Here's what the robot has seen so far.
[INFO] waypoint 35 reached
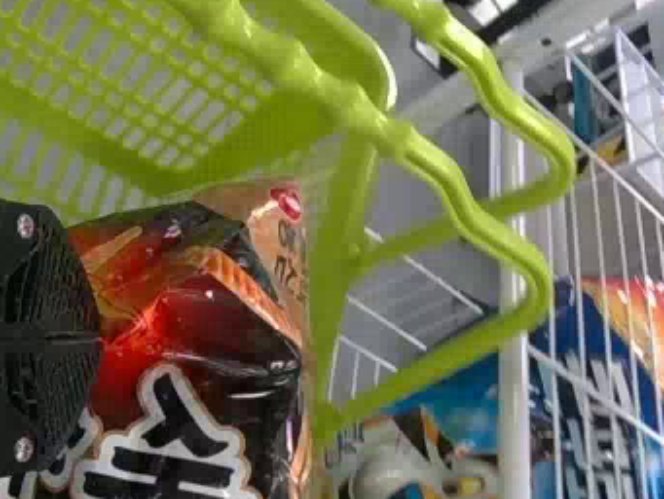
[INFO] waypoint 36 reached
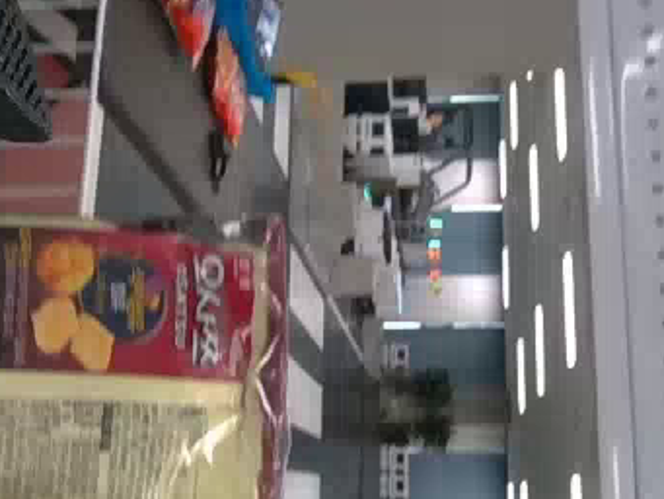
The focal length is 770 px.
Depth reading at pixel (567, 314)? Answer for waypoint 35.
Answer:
About 46.0 centimeters.
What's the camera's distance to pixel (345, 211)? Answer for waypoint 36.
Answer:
About 694.7 centimeters.
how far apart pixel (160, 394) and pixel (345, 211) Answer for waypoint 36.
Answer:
About 663.9 centimeters.
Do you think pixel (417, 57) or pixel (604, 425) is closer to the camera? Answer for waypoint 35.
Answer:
Pixel (604, 425).
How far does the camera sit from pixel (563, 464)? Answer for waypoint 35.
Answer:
About 42.4 centimeters.
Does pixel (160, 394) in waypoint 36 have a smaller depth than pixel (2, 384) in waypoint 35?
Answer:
No.
